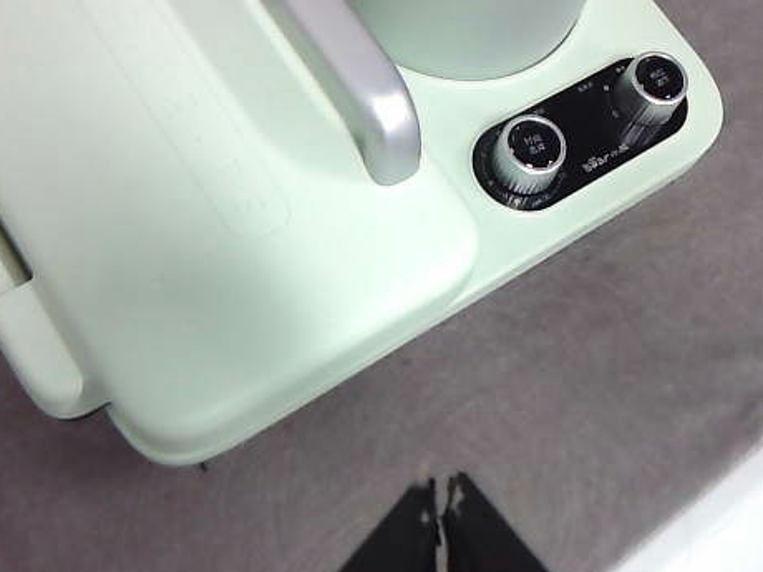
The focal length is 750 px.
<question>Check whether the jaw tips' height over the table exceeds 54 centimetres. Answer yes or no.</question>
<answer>No</answer>
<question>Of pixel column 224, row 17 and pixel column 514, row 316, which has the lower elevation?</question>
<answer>Pixel column 514, row 316</answer>
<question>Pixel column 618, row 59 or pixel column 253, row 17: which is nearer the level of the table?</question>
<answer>Pixel column 618, row 59</answer>
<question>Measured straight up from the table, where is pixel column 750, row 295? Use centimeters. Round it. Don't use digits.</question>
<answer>Zero centimetres</answer>
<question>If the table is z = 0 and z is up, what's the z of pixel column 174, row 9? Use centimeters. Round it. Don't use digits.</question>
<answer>Nine centimetres</answer>
